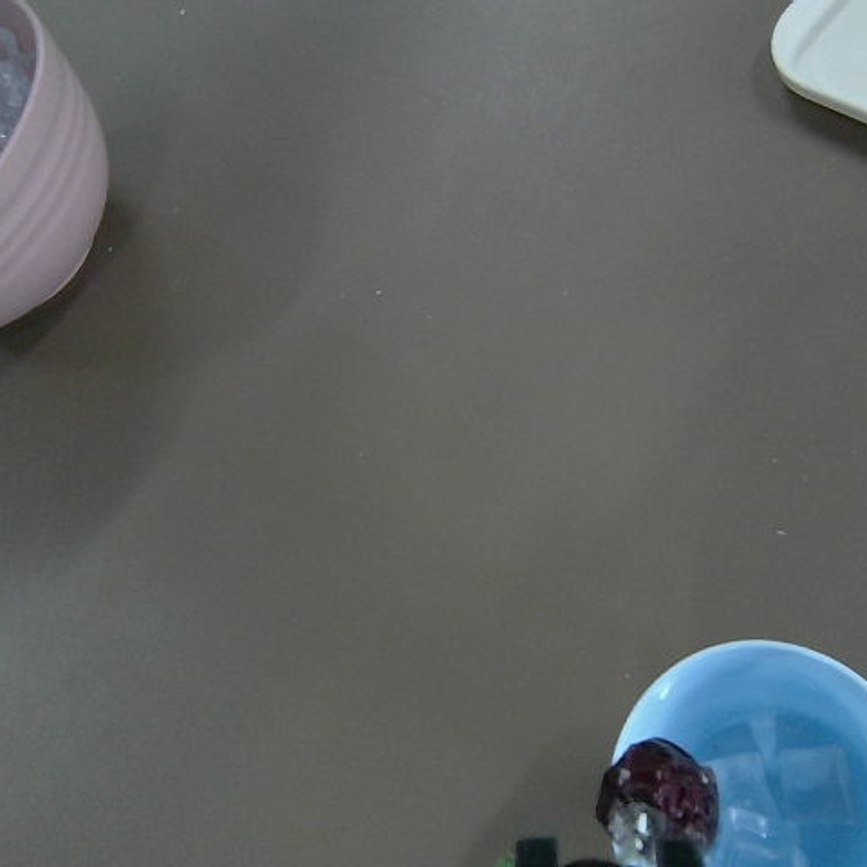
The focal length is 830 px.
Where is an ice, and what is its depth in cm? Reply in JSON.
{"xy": [811, 775], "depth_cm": 25.5}
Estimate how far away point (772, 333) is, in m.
0.334
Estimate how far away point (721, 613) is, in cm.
29.9
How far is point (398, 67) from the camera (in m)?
0.459
